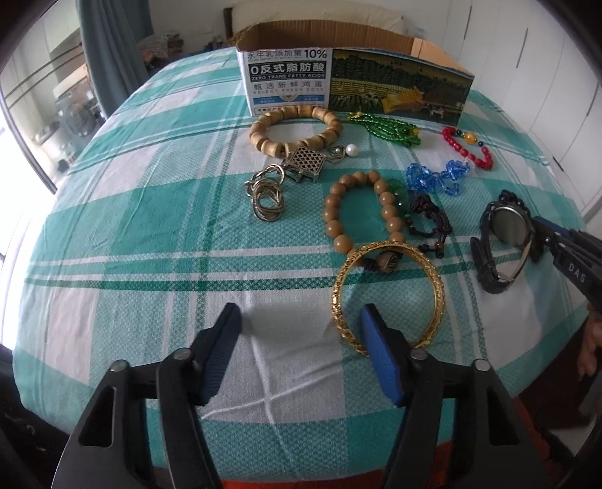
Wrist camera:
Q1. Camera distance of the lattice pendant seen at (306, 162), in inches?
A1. About 6.5 in

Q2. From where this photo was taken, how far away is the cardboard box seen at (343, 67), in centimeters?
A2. About 17.6 cm

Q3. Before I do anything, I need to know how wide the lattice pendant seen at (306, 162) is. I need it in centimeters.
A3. About 2.6 cm

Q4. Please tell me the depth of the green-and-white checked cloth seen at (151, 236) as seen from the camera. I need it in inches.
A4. About 5.8 in

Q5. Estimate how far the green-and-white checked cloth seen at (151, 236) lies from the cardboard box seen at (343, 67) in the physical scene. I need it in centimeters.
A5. About 23.2 cm

